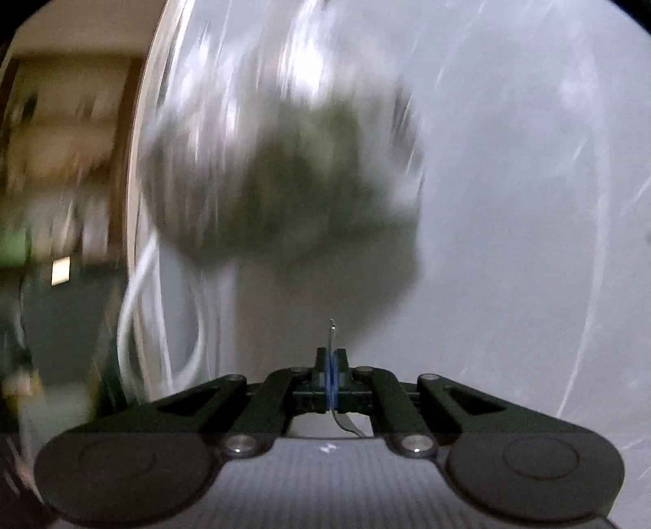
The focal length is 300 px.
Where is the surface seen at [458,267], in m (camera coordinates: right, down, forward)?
(0.097, -0.011, 0.225)

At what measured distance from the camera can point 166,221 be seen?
9.51 inches

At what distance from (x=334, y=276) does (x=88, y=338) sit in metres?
0.848

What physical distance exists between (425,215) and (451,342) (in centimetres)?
10.7

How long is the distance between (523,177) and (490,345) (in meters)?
0.129

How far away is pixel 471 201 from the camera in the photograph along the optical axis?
0.211m

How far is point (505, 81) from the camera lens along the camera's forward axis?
17.0 cm

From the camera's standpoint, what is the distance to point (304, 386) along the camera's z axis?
96 millimetres

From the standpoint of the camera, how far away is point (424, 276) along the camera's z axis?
0.809ft

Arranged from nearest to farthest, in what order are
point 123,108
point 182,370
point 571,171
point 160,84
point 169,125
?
point 571,171 → point 169,125 → point 160,84 → point 182,370 → point 123,108

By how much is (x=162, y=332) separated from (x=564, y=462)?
626 mm

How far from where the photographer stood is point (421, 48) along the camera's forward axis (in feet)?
0.684

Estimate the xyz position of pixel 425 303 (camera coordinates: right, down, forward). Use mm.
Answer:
(76, 19, 249)

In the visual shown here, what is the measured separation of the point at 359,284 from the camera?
295mm

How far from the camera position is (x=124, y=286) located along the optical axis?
2.531 ft

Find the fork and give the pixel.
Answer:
(333, 334)

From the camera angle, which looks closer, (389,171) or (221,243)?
(389,171)
